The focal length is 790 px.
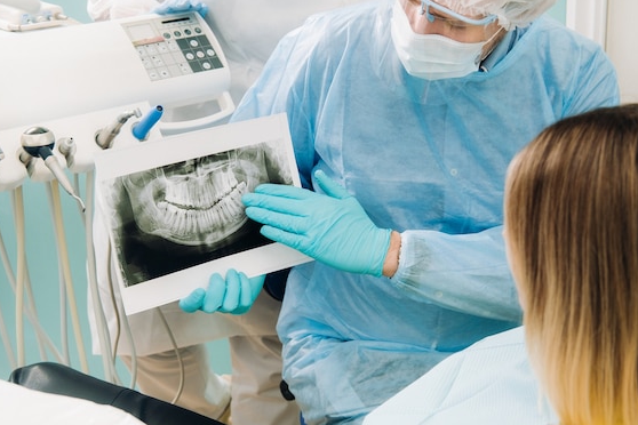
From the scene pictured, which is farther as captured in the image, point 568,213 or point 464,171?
point 464,171

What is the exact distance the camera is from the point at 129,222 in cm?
128

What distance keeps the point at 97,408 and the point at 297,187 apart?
68 centimetres

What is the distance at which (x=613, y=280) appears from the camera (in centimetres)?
77

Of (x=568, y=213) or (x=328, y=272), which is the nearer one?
(x=568, y=213)

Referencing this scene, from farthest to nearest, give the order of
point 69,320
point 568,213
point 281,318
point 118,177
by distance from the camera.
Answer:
point 69,320
point 281,318
point 118,177
point 568,213

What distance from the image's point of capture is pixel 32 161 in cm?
131

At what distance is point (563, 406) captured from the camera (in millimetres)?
832

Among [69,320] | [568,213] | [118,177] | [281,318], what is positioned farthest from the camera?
[69,320]

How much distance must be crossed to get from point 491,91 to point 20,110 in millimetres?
796

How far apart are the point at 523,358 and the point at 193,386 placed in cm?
123

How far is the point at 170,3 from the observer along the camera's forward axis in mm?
1595

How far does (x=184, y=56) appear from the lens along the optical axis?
1.55 metres

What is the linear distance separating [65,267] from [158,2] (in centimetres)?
74

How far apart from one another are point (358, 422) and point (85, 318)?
1.35 metres

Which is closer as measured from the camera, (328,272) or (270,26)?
(328,272)

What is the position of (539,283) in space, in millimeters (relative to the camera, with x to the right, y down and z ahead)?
(230, 75, 833)

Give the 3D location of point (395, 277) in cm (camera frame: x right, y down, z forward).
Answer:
(13, 11, 132)

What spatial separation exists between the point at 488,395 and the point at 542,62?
609 millimetres

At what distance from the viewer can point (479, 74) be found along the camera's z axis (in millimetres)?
1326

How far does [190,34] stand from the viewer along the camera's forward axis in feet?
5.22

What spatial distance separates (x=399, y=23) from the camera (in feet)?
4.20

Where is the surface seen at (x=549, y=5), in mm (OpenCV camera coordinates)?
(357, -322, 1238)
